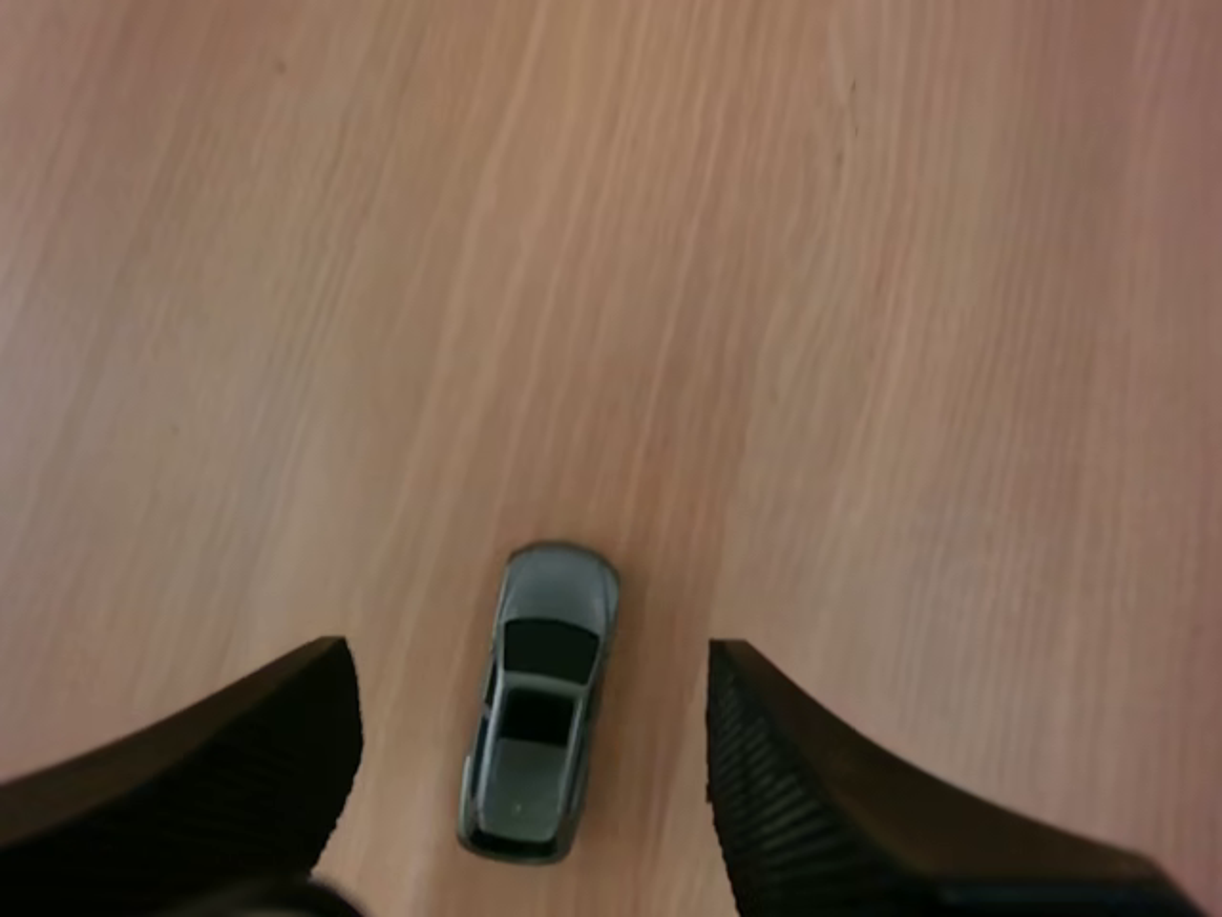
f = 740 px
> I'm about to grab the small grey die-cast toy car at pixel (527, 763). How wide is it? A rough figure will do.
1 in
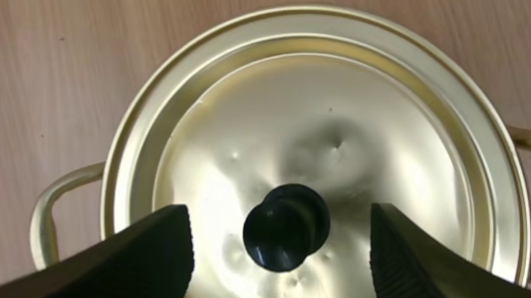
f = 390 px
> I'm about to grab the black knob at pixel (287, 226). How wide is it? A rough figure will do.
1 in
